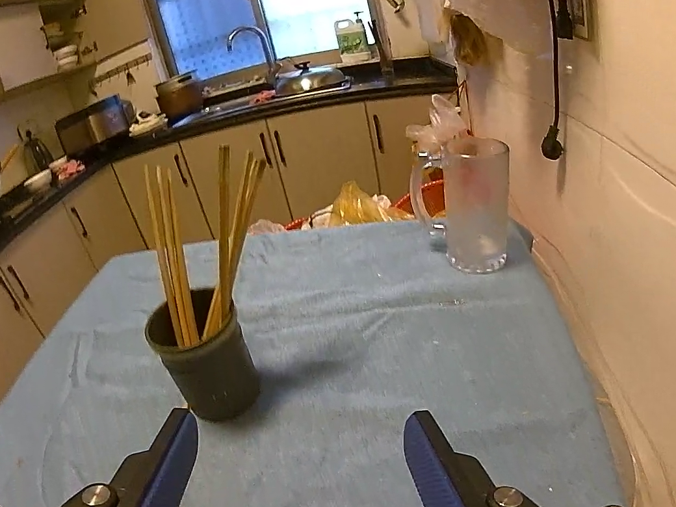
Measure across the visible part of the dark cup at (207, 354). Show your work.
Actual span ≈ 7.2 cm
Opposite edges: (172, 377), (242, 332)
Span in pixels = √((242 - 172)² + (377 - 332)²) = 83 px
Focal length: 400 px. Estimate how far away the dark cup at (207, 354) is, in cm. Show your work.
Depth = focal length · actual span / span in pixels = 400 · 7.2 / 83 = 34.7 cm
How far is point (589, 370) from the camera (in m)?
0.492
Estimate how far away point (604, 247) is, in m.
0.425
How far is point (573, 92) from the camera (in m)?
0.412
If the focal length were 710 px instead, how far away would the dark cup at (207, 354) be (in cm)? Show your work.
Depth = focal length · actual span / span in pixels = 710 · 7.2 / 83 = 61.6 cm
